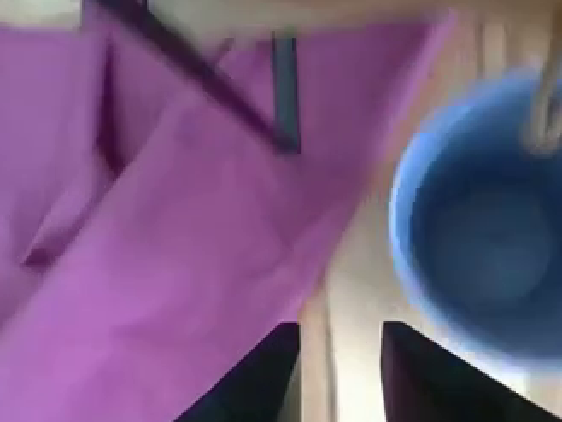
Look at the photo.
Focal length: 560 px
(1) From the camera's viewpoint, is the point at (265, 371) closer in than the point at (388, 0)? Reply YES or NO.
Solution: YES
(2) Length of the straight line joining the point at (388, 0) and the point at (146, 193)? Give it in cm. A rough figure will do. Leave out the unit.
Solution: 19
(3) How much distance separates the camera from the point at (501, 299)? Give it in cm. A rough figure will do. Leave out the unit.
Solution: 25
